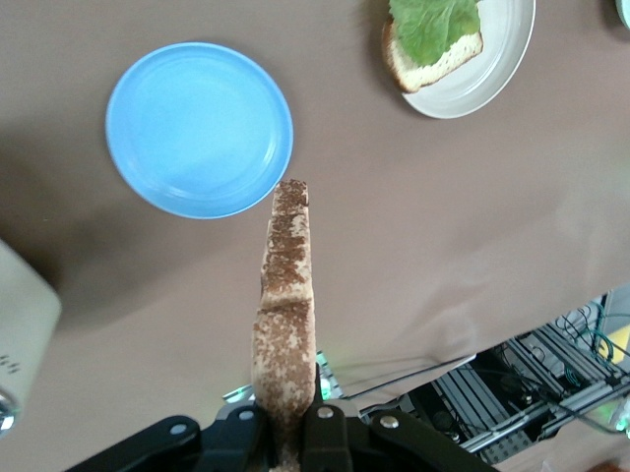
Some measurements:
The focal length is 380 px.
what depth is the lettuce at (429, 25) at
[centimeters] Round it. 41
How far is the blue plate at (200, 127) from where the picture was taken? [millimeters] 434
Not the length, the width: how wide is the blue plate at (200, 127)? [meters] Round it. 0.20
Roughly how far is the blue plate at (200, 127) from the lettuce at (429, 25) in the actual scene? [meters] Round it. 0.28
